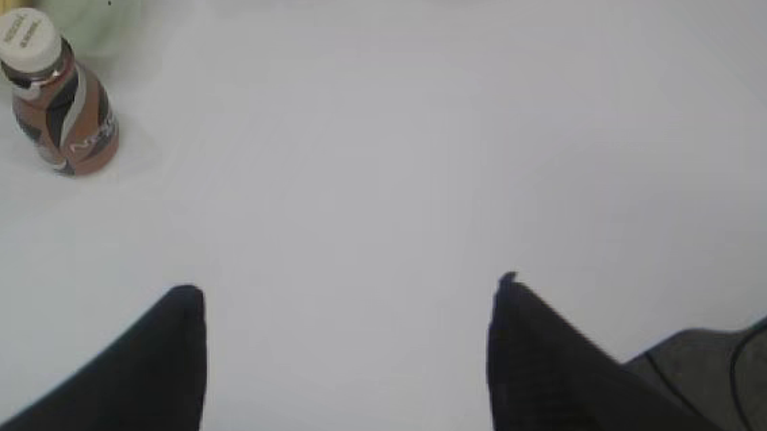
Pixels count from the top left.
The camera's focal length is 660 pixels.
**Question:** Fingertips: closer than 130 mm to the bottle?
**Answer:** No.

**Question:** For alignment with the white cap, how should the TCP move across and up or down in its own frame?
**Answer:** 162 mm left / 5 mm up.

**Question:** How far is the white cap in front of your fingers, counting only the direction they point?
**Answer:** 242 mm.

